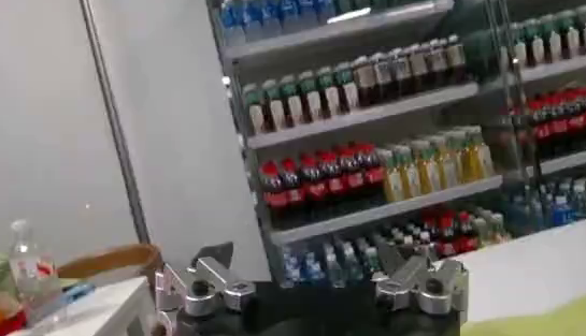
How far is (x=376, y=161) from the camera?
4.367 feet

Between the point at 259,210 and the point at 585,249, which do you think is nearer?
the point at 585,249

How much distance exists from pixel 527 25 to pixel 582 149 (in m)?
0.527

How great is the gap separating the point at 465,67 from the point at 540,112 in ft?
1.118

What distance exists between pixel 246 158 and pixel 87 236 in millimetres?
1164

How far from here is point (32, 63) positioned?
5.721 feet

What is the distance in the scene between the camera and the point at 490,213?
1.402 metres

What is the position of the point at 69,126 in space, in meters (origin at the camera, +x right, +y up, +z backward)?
(-1.139, 0.214, -1.765)

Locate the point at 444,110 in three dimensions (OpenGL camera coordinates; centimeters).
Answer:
(69.4, 26.7, -163.5)

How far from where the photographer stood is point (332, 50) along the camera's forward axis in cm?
158.1

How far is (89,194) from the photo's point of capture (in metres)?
1.783

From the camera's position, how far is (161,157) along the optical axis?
1796mm

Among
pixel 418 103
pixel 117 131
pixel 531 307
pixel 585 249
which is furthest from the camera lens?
pixel 117 131

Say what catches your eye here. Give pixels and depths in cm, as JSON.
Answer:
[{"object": "shirt", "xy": [563, 332], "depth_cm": 35.1}]

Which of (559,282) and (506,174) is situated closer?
(559,282)

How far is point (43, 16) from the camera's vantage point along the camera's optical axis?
174.2 cm

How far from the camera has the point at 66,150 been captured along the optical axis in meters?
1.769

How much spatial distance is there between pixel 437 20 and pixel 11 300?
1.654 metres
